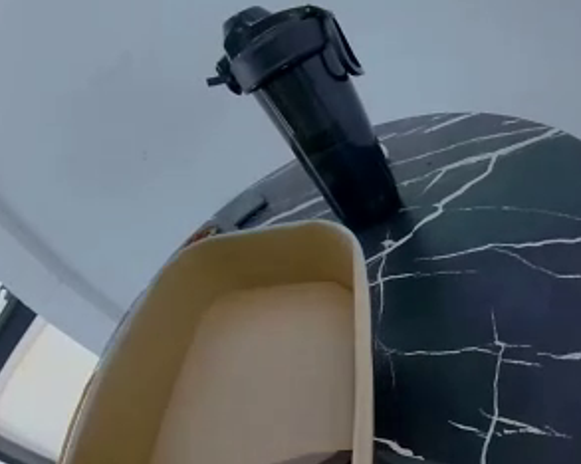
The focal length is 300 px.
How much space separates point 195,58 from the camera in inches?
23.97

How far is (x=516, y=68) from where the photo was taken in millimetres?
420

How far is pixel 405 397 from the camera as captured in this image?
0.461ft

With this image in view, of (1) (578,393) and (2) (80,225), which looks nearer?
(1) (578,393)

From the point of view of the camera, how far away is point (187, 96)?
2.059 feet

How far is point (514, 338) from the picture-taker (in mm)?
127

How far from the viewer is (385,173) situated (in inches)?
11.02

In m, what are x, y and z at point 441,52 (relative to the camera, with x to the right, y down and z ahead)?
(0.264, -0.357, 0.509)

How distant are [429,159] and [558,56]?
0.316m

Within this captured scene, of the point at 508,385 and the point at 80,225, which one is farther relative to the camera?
the point at 80,225

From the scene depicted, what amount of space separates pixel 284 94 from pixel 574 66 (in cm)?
46.1

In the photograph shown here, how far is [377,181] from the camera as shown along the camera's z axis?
0.909 feet

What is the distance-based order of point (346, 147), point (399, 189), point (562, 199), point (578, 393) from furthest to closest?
point (399, 189) → point (346, 147) → point (562, 199) → point (578, 393)

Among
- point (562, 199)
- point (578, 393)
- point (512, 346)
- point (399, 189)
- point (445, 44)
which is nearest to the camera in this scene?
point (578, 393)

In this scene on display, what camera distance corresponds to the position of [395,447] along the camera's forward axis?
0.121 meters

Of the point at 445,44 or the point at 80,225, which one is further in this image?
the point at 80,225

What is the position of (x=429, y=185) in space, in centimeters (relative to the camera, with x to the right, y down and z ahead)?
(14.0, -5.3, 29.3)

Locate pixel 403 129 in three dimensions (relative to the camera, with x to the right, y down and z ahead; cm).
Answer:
(17.0, -16.7, 45.5)

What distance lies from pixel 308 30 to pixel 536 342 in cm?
25.2

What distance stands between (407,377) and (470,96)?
557mm

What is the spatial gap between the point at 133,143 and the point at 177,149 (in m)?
0.091

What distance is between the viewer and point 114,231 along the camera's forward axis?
0.654 metres

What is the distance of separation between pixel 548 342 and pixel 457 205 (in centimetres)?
15.5
